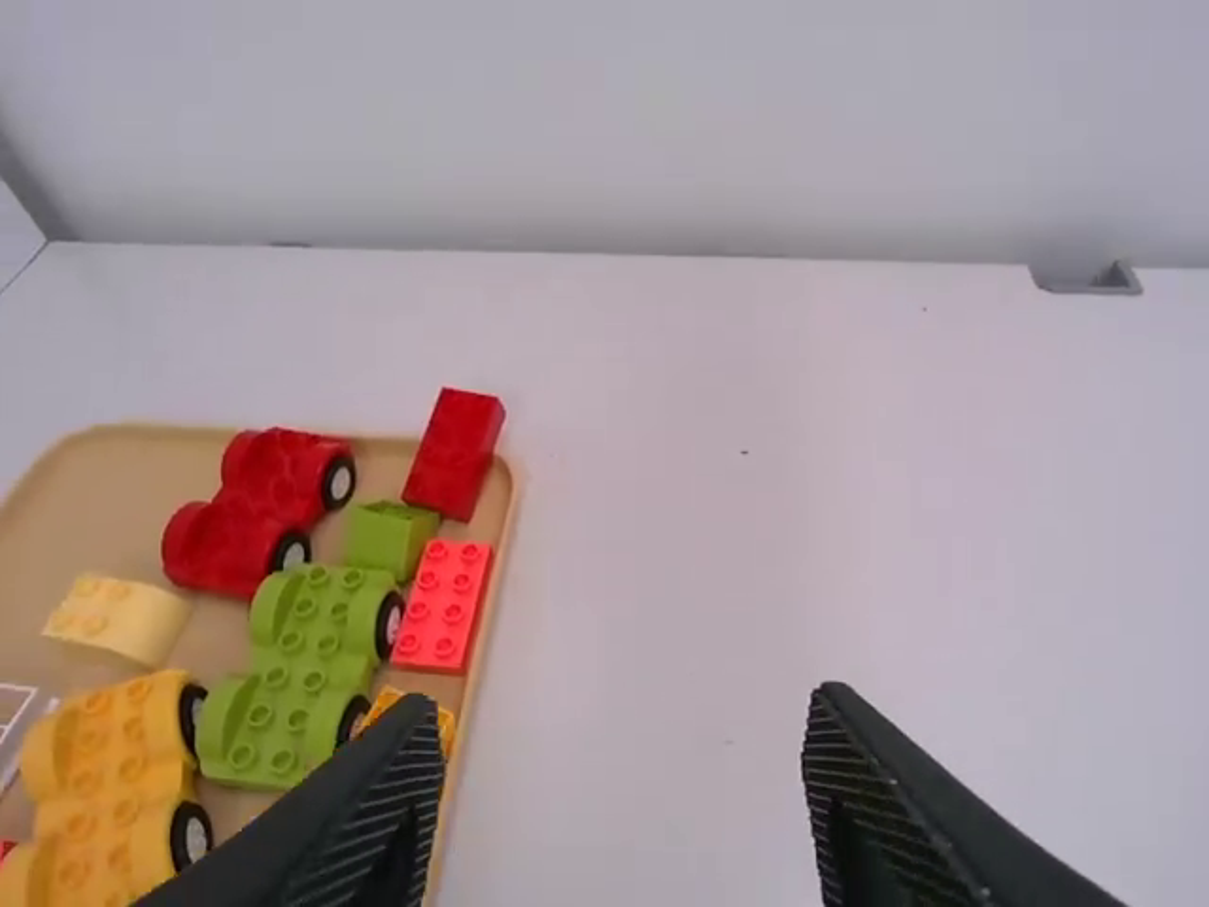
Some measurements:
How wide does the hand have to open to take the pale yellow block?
The width of the pale yellow block is 3 cm.
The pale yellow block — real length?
From one end to the other, the pale yellow block is roughly 5 cm.
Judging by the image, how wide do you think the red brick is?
The real-world width of the red brick is close to 4 cm.
